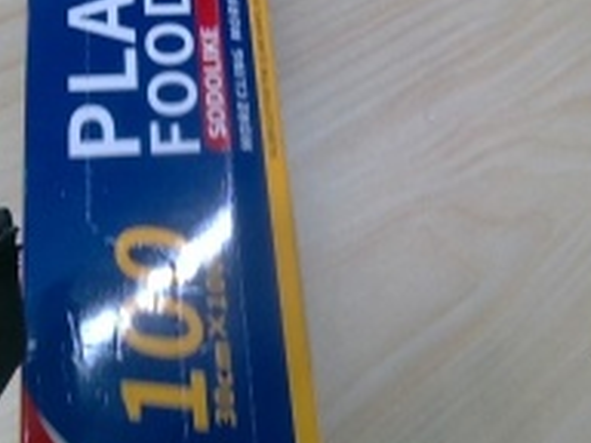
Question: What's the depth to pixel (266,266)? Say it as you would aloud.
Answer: Five inches

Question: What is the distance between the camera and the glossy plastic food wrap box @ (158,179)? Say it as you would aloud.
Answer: Five inches

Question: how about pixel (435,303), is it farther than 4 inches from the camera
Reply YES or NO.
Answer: YES

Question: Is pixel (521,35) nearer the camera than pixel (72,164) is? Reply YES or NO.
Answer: NO

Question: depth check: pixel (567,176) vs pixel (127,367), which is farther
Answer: Pixel (567,176)

